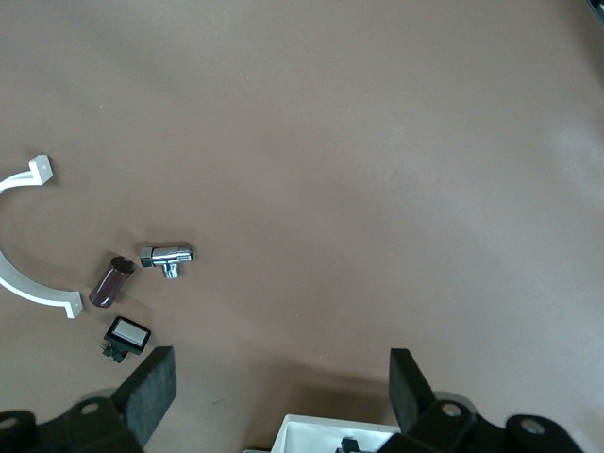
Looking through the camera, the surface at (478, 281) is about 0.51 m away.
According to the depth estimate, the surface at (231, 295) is 0.48 m from the camera.
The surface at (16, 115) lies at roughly 0.37 m from the camera.
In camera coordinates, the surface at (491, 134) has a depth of 0.43 m.
